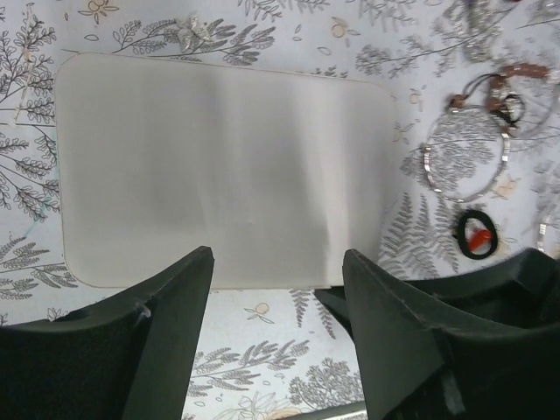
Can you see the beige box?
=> yep
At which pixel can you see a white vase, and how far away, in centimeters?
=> I can't answer that: there isn't a white vase in the photo.
